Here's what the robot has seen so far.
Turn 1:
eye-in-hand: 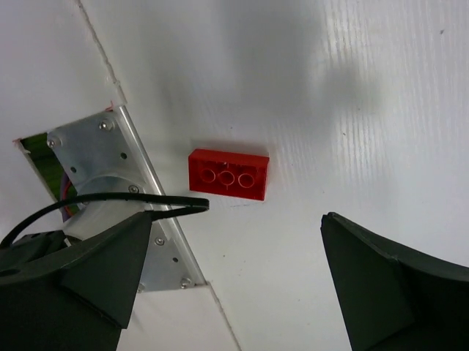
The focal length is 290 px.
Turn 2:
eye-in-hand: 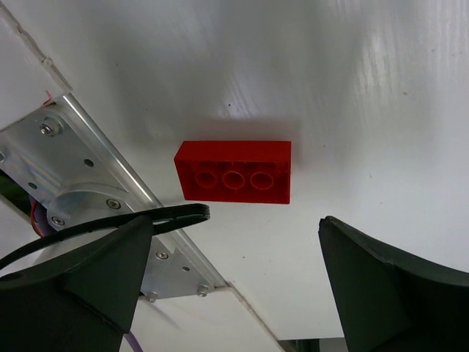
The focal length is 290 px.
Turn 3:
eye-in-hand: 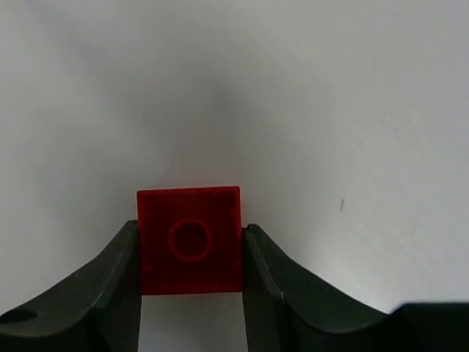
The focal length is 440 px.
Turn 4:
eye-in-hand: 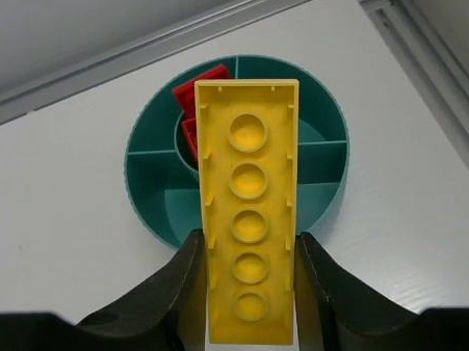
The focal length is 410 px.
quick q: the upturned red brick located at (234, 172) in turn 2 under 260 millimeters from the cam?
yep
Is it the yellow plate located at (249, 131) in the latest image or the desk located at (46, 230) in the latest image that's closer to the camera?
the yellow plate
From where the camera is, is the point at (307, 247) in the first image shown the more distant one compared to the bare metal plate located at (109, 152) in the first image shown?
yep
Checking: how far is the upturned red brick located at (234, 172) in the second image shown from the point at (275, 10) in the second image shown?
82 millimeters
